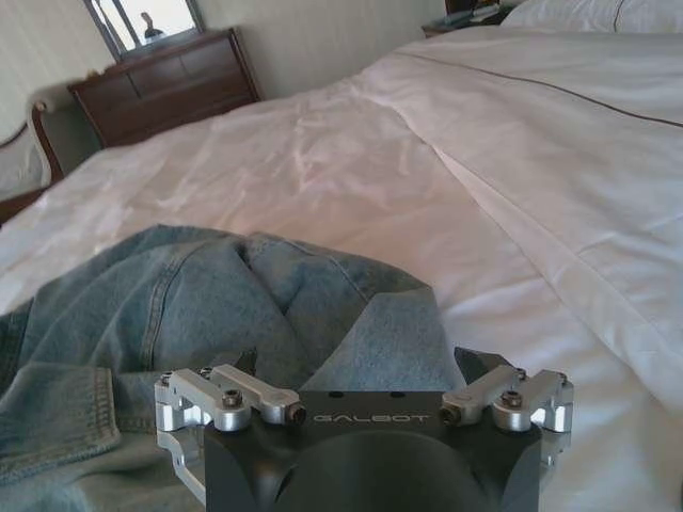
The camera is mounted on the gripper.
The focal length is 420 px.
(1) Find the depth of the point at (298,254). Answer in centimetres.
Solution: About 41 cm.
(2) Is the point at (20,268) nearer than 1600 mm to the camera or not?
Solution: Yes.
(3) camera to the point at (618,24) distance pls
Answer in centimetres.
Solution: About 108 cm.
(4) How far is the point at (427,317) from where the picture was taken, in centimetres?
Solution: About 32 cm.
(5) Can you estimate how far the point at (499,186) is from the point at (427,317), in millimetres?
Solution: About 236 mm.
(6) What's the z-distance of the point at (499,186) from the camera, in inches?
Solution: About 19 in.
